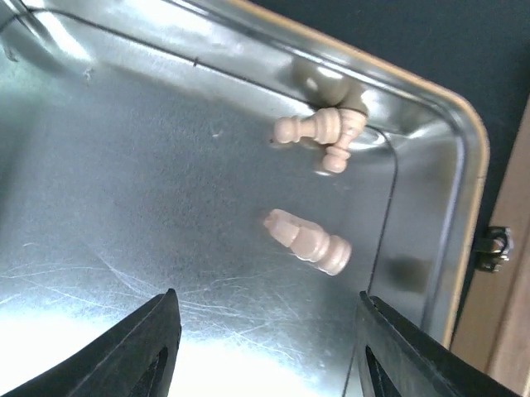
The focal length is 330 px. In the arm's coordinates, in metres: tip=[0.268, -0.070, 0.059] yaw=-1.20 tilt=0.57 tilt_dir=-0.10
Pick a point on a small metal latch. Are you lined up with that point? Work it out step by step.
Small metal latch: pixel (493, 248)
Where the gripper would land: (236, 280)
Gap right in the picture ≈ 0.135 m
Gap up in the picture ≈ 0.013 m
Picture right, in the arm's axes = (cos(yaw), sin(yaw)) = (cos(-1.20), sin(-1.20)) = (0.362, -0.932)
Picture up, in the arm's axes = (-sin(yaw), cos(yaw)) = (0.932, 0.362)
Move = gap right * picture right + gap up * picture up = 0.135 * (0.362, -0.932) + 0.013 * (0.932, 0.362) = (0.061, -0.121) m
Target = tip + move = (0.268, -0.070) + (0.061, -0.121) = (0.329, -0.191) m
Length of the move = sqrt(0.061^2 + (-0.121)^2) = 0.136 m
Lined up (within 0.02 m)? 0.136 >= 0.02, so no
